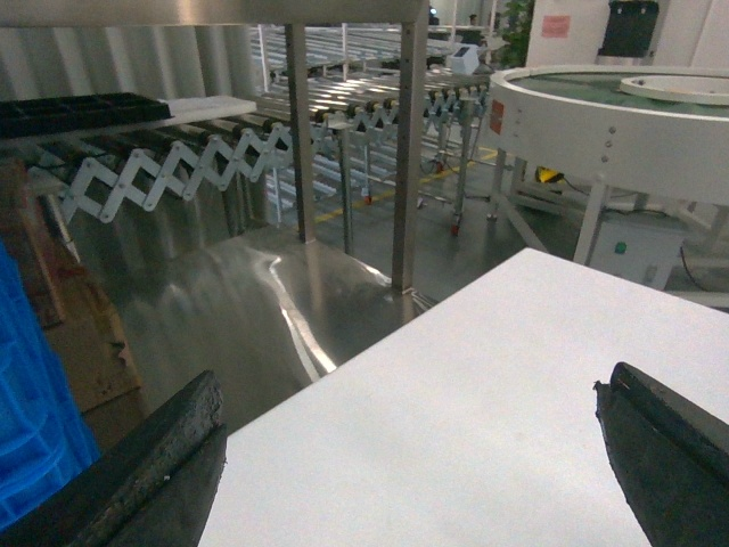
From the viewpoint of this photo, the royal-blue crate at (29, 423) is 31 cm away.
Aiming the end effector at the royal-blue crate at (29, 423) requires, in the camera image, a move down.
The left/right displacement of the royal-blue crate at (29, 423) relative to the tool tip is 24 cm to the left.
